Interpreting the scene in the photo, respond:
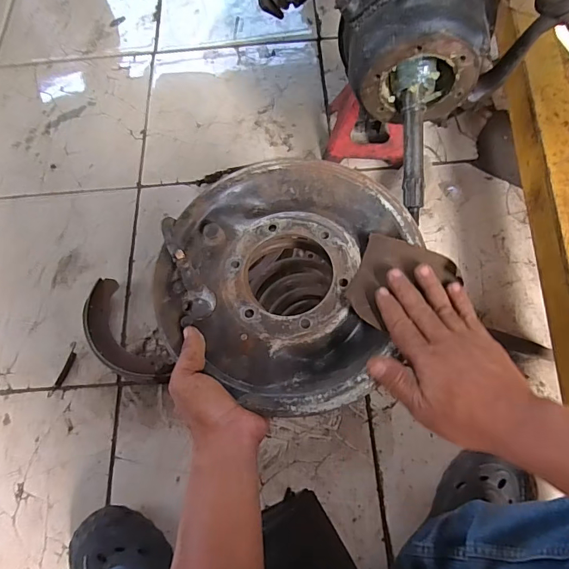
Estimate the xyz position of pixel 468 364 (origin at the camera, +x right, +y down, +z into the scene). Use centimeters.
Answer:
(14.6, 6.3, 33.7)

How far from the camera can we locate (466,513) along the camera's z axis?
506 millimetres

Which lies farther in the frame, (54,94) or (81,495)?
(54,94)

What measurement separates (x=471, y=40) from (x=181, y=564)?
583mm

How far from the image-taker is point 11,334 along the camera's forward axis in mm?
749

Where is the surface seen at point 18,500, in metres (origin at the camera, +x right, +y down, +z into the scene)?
(-0.406, 0.329, 0.645)

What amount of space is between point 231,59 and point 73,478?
3.023 ft

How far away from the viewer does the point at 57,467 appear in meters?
0.666

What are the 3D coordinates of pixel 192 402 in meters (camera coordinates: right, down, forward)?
(-0.077, 0.100, 0.357)

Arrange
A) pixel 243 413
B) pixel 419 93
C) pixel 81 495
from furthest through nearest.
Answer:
pixel 81 495 → pixel 419 93 → pixel 243 413

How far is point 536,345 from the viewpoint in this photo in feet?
2.294

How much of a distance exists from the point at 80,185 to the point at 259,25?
581 millimetres

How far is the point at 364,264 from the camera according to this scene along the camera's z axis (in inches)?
16.77

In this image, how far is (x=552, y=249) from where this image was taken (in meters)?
0.610

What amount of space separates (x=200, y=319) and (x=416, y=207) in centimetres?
33.0

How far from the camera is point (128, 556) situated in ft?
1.823

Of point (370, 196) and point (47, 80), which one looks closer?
point (370, 196)

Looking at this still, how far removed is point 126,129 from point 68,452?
656 mm

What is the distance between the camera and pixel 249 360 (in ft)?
1.324

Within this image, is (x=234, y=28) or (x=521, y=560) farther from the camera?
(x=234, y=28)

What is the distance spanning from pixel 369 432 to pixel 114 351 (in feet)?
1.439

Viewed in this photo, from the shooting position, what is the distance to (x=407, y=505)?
61.9cm

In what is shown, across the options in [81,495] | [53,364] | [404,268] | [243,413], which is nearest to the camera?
[243,413]
